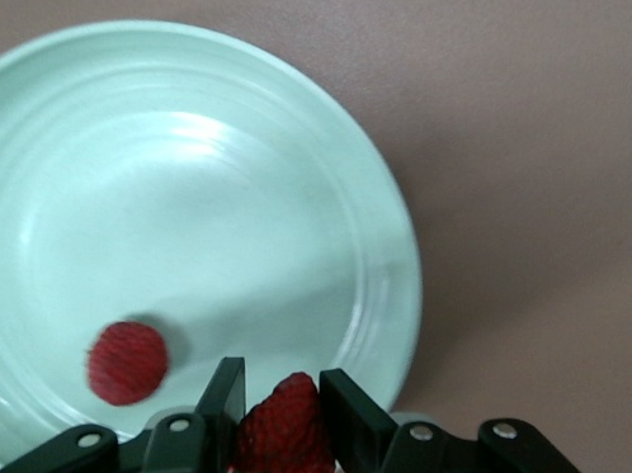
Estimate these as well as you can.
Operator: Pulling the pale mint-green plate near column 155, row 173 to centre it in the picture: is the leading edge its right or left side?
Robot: right
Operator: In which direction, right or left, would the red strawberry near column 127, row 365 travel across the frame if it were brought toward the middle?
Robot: right
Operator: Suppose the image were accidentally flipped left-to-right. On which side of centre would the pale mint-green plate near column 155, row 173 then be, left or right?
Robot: right
